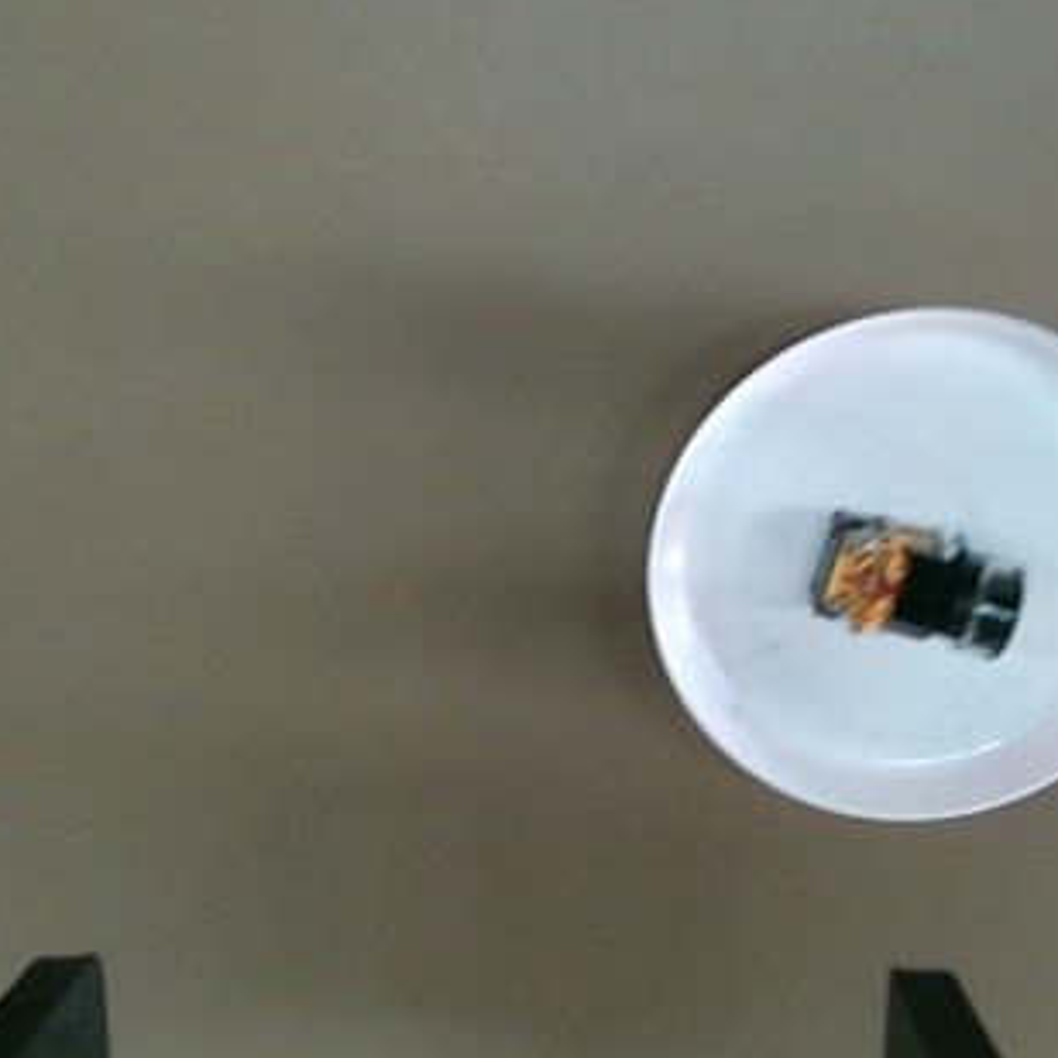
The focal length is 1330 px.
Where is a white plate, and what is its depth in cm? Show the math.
Location: (980, 427)
Opposite edges: (922, 310), (922, 819)
Apparent size = 819 - 310 = 509 px
Physical size ~ 18.5 cm
Distance = focal length * physical size / apparent size = 1330 * 18.5 / 509 = 48.3 cm
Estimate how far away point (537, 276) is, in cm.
45.3
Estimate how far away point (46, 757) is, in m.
0.51
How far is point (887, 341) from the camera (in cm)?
44.4
